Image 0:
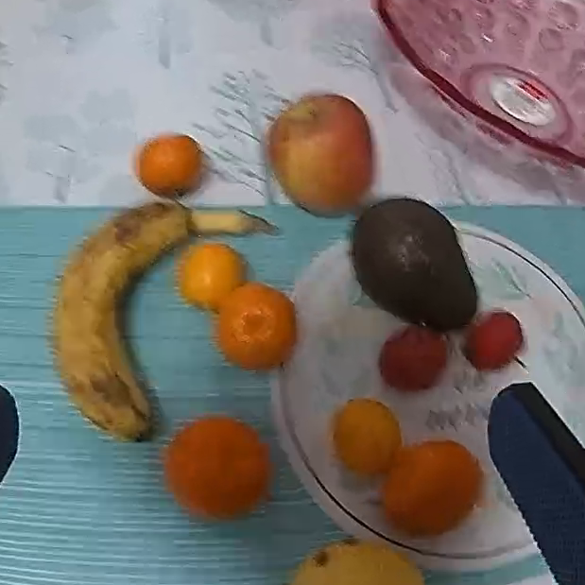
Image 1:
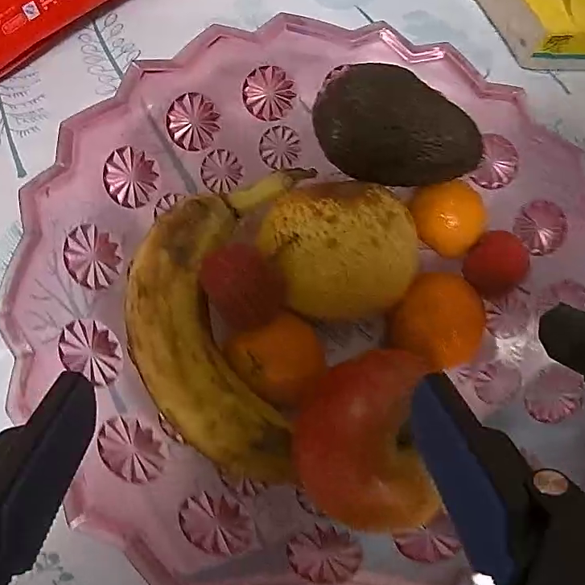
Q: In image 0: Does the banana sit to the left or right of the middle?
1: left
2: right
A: 1: left
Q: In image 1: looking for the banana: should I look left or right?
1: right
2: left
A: 2: left
